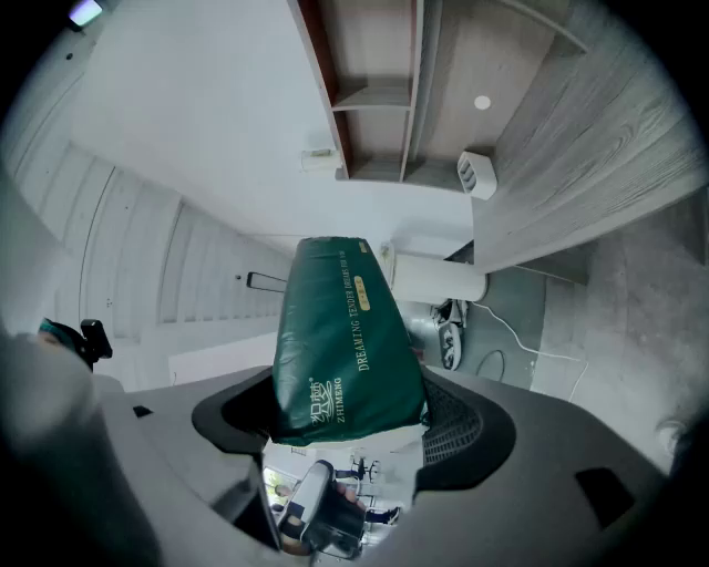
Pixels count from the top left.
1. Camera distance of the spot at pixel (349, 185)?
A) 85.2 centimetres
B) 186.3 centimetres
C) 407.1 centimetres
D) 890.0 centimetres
A) 85.2 centimetres
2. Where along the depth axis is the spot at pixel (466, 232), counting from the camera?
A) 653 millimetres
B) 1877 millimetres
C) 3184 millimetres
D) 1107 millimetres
D) 1107 millimetres
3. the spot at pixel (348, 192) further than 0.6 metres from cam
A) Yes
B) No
A) Yes
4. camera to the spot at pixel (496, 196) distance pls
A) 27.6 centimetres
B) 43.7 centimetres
B) 43.7 centimetres
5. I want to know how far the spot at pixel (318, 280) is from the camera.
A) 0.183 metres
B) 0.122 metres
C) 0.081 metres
B) 0.122 metres
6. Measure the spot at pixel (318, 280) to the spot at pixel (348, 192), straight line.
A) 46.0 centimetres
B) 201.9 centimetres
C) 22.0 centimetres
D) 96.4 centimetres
D) 96.4 centimetres
